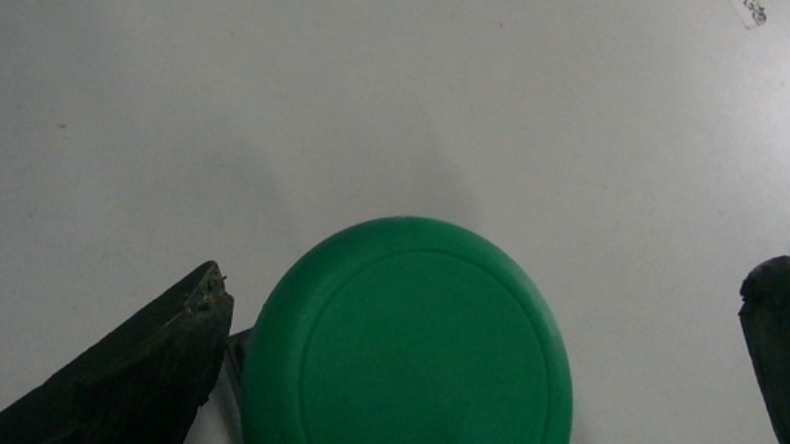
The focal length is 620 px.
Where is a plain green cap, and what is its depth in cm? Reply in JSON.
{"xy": [407, 378], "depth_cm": 7.8}
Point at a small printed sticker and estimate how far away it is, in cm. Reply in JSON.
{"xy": [745, 0], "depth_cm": 27.5}
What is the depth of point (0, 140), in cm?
13.6
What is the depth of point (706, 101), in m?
0.23
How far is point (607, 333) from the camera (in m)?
0.17
